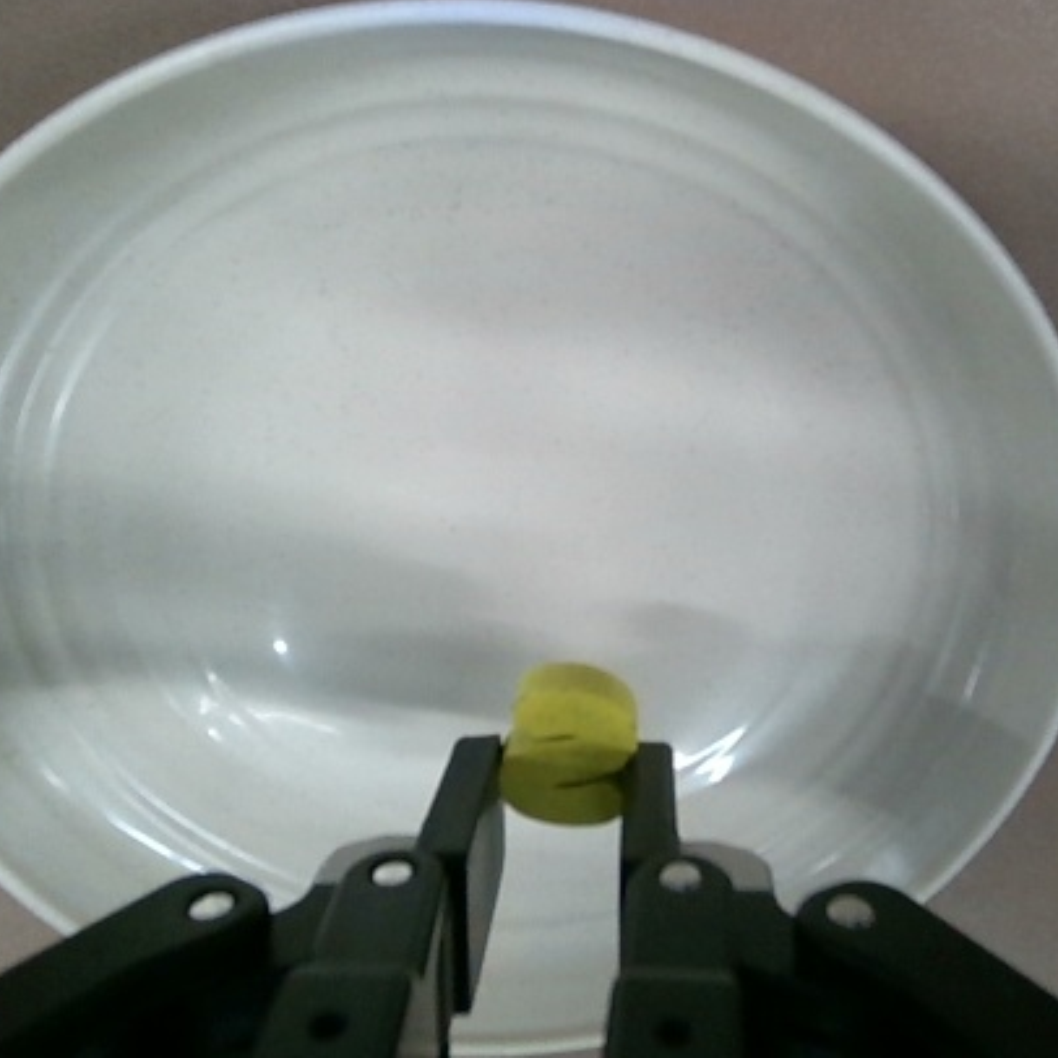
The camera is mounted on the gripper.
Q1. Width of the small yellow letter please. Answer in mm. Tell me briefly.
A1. Looks like 18mm.

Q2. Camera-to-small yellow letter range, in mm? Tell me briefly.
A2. 146mm from the camera.

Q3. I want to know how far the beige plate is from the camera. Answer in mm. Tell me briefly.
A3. Somewhere near 148mm.

